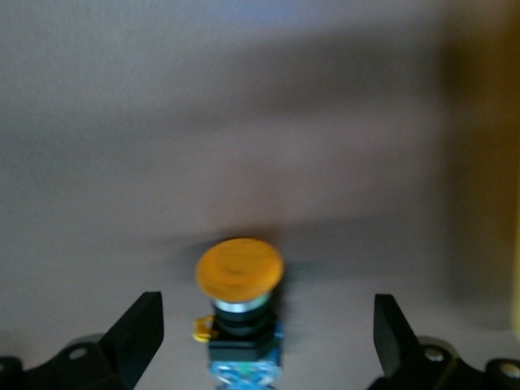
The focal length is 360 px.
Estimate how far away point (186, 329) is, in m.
0.200
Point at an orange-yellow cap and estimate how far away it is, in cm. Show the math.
Pixel: (237, 270)
Endpoints: (196, 270), (282, 270)
Apparent size = 282 - 196 = 86 px
True size ≈ 3.8 cm
Depth = focal length · true size / apparent size = 360 · 3.8 / 86 = 15.9 cm
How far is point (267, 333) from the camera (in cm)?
16.7
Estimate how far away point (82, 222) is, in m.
0.173
